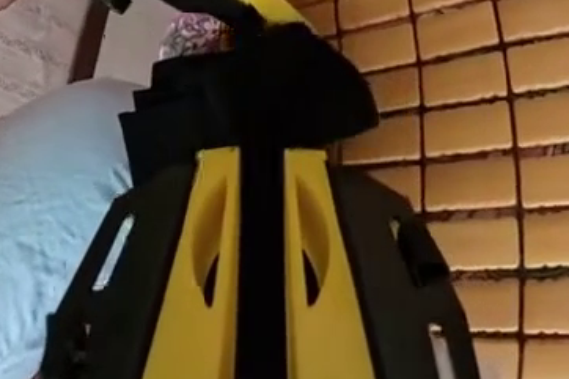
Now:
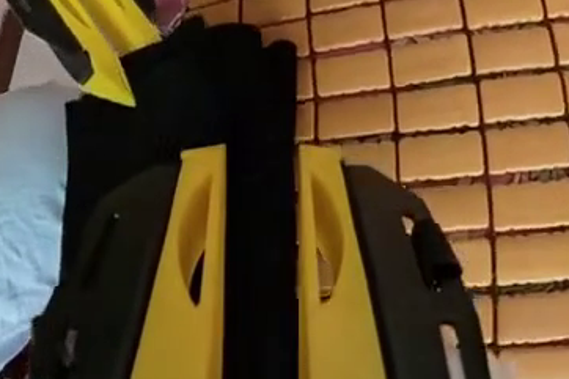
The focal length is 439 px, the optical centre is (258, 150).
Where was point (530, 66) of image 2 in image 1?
[561, 30]
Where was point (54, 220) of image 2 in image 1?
[105, 204]
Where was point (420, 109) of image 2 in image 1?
[446, 81]
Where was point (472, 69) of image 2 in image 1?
[499, 37]
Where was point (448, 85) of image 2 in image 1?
[475, 55]
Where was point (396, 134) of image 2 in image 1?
[422, 108]
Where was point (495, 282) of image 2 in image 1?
[523, 264]
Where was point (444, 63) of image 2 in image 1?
[470, 33]
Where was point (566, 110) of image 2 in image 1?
out of view
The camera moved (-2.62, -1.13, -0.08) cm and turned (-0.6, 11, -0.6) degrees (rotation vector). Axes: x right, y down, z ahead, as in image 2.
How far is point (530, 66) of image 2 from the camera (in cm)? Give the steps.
Same point in image 1: (561, 30)
Lens distortion: too large to triangulate
Depth ≈ 16.2 cm
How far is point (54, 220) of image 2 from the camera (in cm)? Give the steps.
Same point in image 1: (105, 204)
Lens distortion: too large to triangulate
Depth ≈ 26.5 cm
